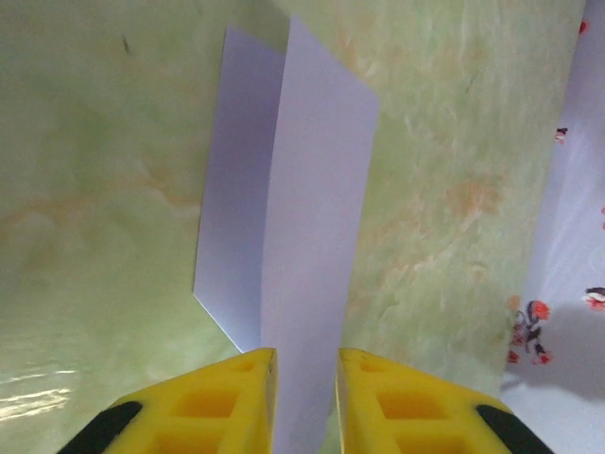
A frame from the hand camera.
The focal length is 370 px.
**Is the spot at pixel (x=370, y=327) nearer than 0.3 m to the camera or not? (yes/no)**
Yes.

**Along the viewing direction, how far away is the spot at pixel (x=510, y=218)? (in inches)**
I'd estimate 18.0 in.

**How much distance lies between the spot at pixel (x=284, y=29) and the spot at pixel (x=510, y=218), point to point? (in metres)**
Approximately 0.411 m.

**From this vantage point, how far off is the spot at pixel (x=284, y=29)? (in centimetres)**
15.2 cm or so.

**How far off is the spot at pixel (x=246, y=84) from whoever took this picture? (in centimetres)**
Its depth is about 14.4 cm.

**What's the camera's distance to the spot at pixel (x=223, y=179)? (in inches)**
5.6 in from the camera.

